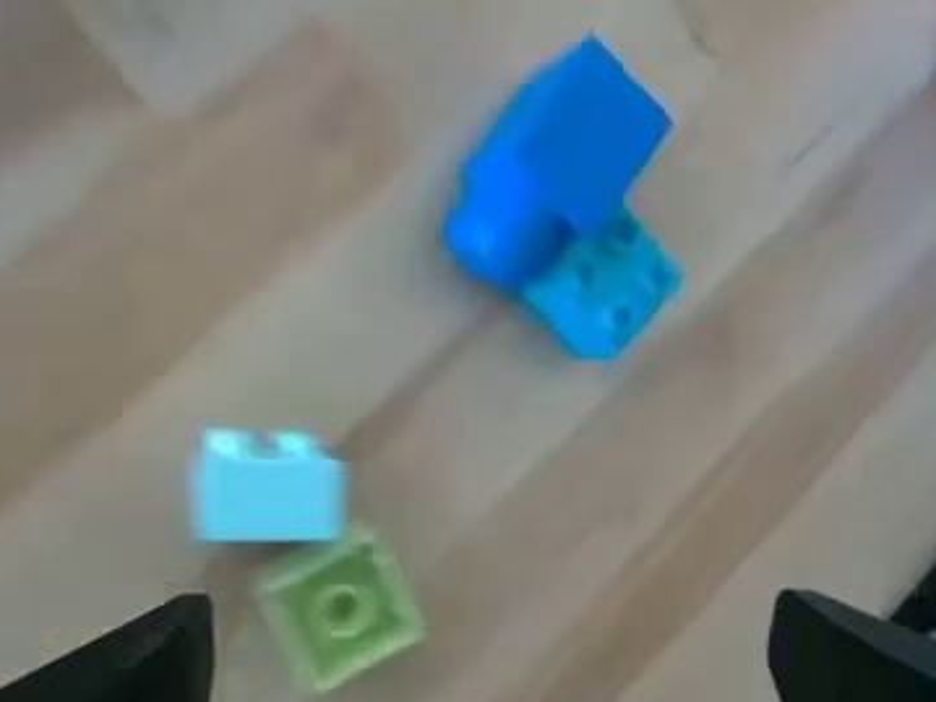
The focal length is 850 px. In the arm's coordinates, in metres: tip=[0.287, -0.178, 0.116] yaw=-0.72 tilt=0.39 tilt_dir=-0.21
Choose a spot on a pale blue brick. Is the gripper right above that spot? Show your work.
Pale blue brick: pixel (269, 489)
Spot straight below the gripper: (329, 495)
Offset right in the image ≈ -0.014 m
Offset up in the image ≈ 0.002 m
Image right, in the arm's axes = (cos(yaw), sin(yaw)) = (cos(-0.72), sin(-0.72)) = (0.752, -0.659)
Image up, in the arm's axes = (-sin(yaw), cos(yaw)) = (0.659, 0.752)
Move = offset right * image right + offset up * image up = -0.014 * (0.752, -0.659) + 0.002 * (0.659, 0.752) = (-0.009, 0.011) m
Goal = tip + move = (0.287, -0.178) + (-0.009, 0.011) = (0.278, -0.167) m
Distance to move = sqrt((-0.009)^2 + 0.011^2) = 0.014 m
Lined up (within 0.02 m)? 0.014 < 0.02, so yes
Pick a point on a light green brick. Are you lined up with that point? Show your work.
Light green brick: pixel (340, 609)
Spot straight below the gripper: (329, 495)
Offset right in the image ≈ 0.004 m
Offset up in the image ≈ -0.032 m
Image right, in the arm's axes = (cos(yaw), sin(yaw)) = (cos(-0.72), sin(-0.72)) = (0.752, -0.659)
Image up, in the arm's axes = (-sin(yaw), cos(yaw)) = (0.659, 0.752)
Move = offset right * image right + offset up * image up = 0.004 * (0.752, -0.659) + (-0.032) * (0.659, 0.752) = (-0.018, -0.027) m
Goal = tip + move = (0.287, -0.178) + (-0.018, -0.027) = (0.269, -0.205) m
Distance to move = sqrt((-0.018)^2 + (-0.027)^2) = 0.032 m
Lined up (within 0.02 m)? 0.032 >= 0.02, so no
